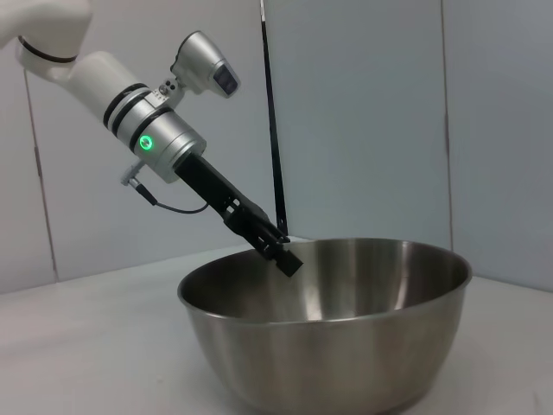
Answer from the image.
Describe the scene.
A white and silver robot arm with a black gripper reaches down over a large metal bowl. The bowl sits on a white surface, with pale grey panels behind it.
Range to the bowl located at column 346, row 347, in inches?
12.2
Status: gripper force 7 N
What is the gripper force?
The gripper force is 7 N.
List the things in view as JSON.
["robot arm", "gripper", "metal bowl", "cable", "white surface", "panelled wall"]
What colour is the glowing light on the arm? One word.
Green
